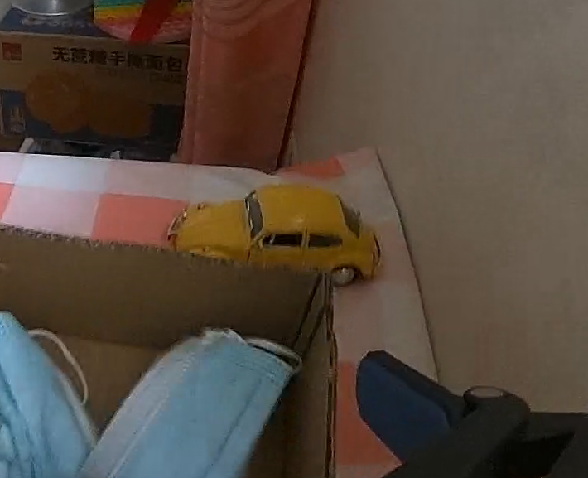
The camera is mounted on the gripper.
The range from the camera to the spot at pixel [465, 36] is 326 mm.
The range from the camera to the spot at pixel [228, 70] is 749 mm.
The spot at pixel [548, 285] lies at roughly 236 mm from the camera.
The camera sees the spot at pixel [219, 429] at a depth of 227 mm.
Behind the spot at pixel [539, 132], at a greater camera distance, sits the spot at pixel [205, 184], by 142 mm.
Looking through the camera, the spot at pixel [407, 13] is about 422 mm away.
